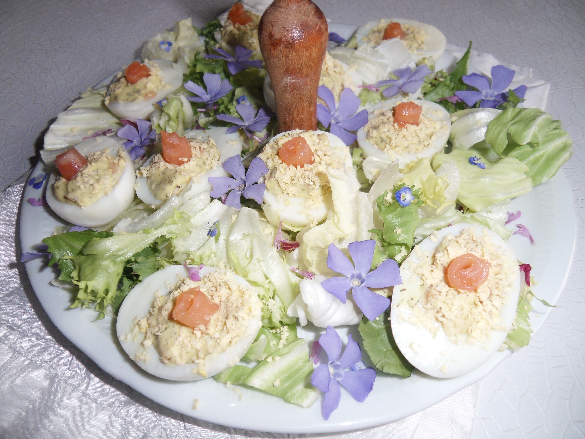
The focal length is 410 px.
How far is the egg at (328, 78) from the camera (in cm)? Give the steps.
Edge pixels: (265, 99), (350, 69)
Physical size ≈ 5.3 cm
Size in pixels = sqrt((350 - 265)^2 + (99 - 69)^2) = 90 px
Depth = focal length * physical size / size in pixels = 410 * 5.3 / 90 = 24.1 cm
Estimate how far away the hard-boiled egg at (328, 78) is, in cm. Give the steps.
Edge pixels: (265, 100), (351, 69)
Physical size ≈ 5.3 cm
Size in pixels = sqrt((351 - 265)^2 + (100 - 69)^2) = 91 px
Depth = focal length * physical size / size in pixels = 410 * 5.3 / 91 = 23.9 cm
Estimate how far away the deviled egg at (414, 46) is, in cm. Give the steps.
Edge pixels: (361, 25), (444, 49)
Physical size ≈ 5.5 cm
Size in pixels = sqrt((444 - 361)^2 + (49 - 25)^2) = 86 px
Depth = focal length * physical size / size in pixels = 410 * 5.5 / 86 = 26.2 cm
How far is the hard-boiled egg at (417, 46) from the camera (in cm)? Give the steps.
Edge pixels: (358, 27), (443, 52)
Physical size ≈ 5.6 cm
Size in pixels = sqrt((443 - 358)^2 + (52 - 27)^2) = 89 px
Depth = focal length * physical size / size in pixels = 410 * 5.6 / 89 = 25.8 cm
